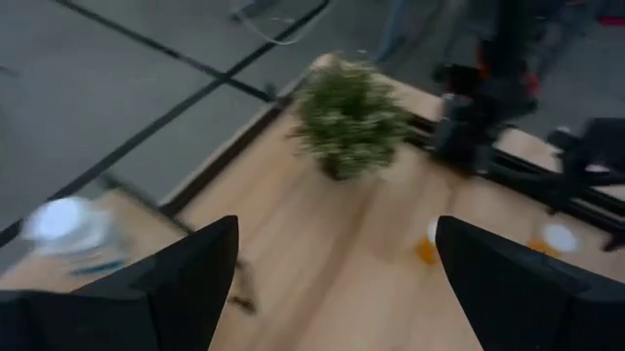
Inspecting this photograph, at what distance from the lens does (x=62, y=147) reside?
164.7 centimetres

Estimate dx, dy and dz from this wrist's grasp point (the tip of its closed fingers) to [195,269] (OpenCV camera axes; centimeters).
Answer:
(-3.8, 0.2, -3.5)

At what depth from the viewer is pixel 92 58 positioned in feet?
6.969

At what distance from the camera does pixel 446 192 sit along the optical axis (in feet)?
1.937

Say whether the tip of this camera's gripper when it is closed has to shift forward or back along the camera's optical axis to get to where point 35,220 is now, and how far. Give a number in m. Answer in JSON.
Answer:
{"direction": "forward", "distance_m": 0.138}

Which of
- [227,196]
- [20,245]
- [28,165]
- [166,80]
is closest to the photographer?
[227,196]

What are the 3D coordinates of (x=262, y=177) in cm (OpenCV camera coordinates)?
(-9.6, -0.1, 57.8)

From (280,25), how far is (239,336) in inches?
103.40

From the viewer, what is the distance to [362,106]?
1.401 feet

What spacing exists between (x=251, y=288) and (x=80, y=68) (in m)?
2.323

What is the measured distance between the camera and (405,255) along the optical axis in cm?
50.7

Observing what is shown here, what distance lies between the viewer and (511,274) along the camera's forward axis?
0.241ft

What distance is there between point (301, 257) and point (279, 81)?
184.4 cm

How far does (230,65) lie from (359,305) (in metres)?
2.105

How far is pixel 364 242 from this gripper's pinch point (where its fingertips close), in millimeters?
421

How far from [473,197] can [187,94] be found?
186.9 cm

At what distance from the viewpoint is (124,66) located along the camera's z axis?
2103 millimetres

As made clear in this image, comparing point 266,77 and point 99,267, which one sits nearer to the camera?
point 99,267

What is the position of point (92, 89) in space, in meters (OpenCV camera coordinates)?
(-1.381, -0.553, 1.940)

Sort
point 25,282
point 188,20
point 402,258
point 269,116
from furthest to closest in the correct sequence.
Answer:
point 188,20, point 269,116, point 402,258, point 25,282

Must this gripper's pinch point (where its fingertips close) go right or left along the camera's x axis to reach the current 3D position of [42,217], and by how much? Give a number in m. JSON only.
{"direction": "left", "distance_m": 0.228}

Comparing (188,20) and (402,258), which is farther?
(188,20)

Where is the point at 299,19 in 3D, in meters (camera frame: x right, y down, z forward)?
(-0.131, -1.346, 2.670)

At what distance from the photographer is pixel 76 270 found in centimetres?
29.9

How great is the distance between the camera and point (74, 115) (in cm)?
179.0

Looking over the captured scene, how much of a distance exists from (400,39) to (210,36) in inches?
58.87

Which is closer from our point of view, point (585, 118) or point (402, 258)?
point (402, 258)
